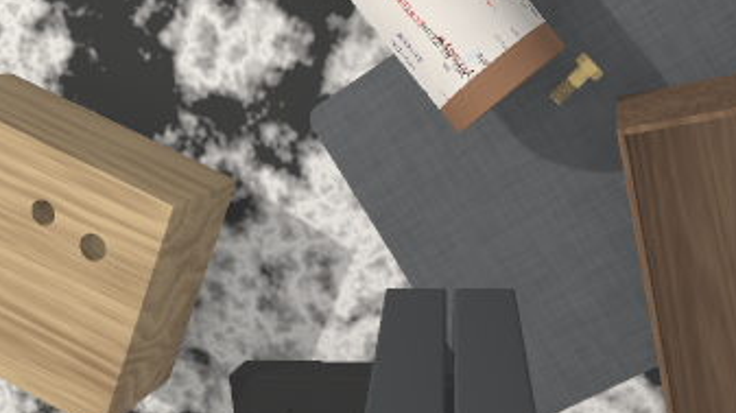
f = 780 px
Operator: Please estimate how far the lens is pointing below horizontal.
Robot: ~68°
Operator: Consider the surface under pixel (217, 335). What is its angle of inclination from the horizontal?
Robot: ~0°
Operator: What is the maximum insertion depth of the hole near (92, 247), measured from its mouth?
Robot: ~0.9 cm
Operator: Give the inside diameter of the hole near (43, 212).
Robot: ~1.4 cm
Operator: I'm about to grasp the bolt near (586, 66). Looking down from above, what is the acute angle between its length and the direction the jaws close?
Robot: ~44°
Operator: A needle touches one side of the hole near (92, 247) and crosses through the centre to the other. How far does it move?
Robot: ~1.5 cm
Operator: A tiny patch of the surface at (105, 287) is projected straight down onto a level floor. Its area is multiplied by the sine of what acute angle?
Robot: ~90°
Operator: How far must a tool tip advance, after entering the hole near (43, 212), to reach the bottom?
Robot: ~1.3 cm
